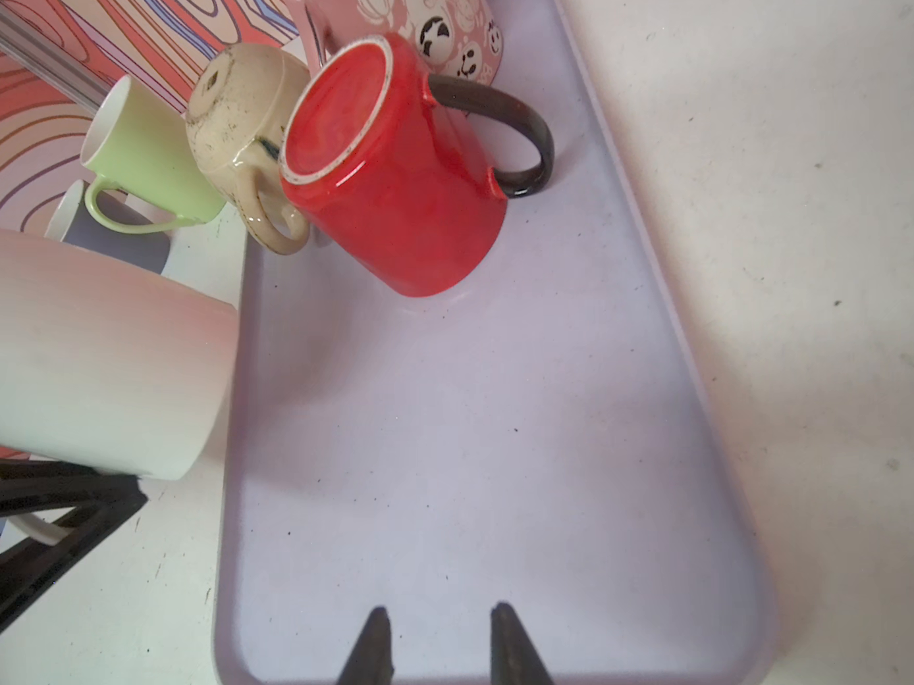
If I tell someone standing where the camera is to look left of the white-to-pink mug at [31, 346] to find the red mug at [407, 209], is that correct advice? Format: JSON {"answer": "no"}
If y coordinates were measured upward from the bottom edge of the photo, which of the pink mug at [442, 17] or the black handle at [526, 125] would have the larger y? Format: JSON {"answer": "the pink mug"}
If the gripper drifted off the speckled beige mug at [236, 114] and ended up over the black handle at [526, 125], which way did it drift, left or right? Format: JSON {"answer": "right"}
If a tracker's offset is estimated x minus true x (rightward positive), and it put the estimate on the white-to-pink mug at [31, 346] when the truth was the pink mug at [442, 17], is the offset negative or positive? Format: JSON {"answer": "negative"}
Scanning this photo from top to bottom, which do you reach first, the white-to-pink mug at [31, 346] or the pink mug at [442, 17]? Format: JSON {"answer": "the pink mug"}
If the speckled beige mug at [236, 114] were moved slightly leftward in the frame, would it get farther from the red mug at [407, 209] in the image? Format: JSON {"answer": "yes"}
